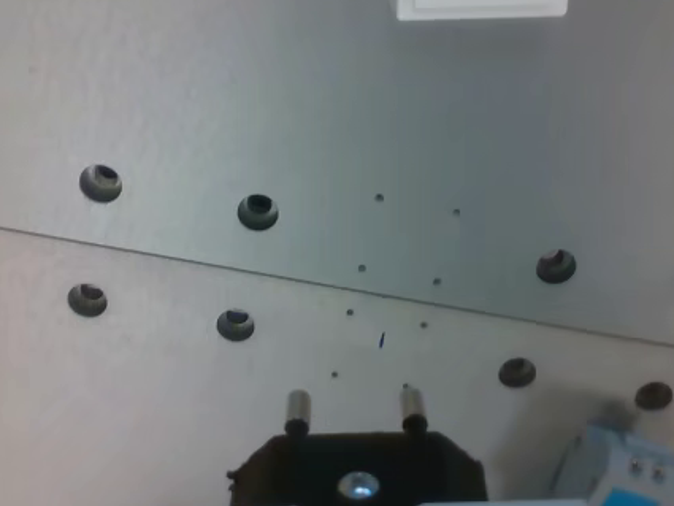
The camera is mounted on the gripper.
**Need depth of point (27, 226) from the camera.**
43.7 centimetres

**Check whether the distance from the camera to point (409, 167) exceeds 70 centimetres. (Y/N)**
N

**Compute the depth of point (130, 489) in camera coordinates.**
50.7 centimetres

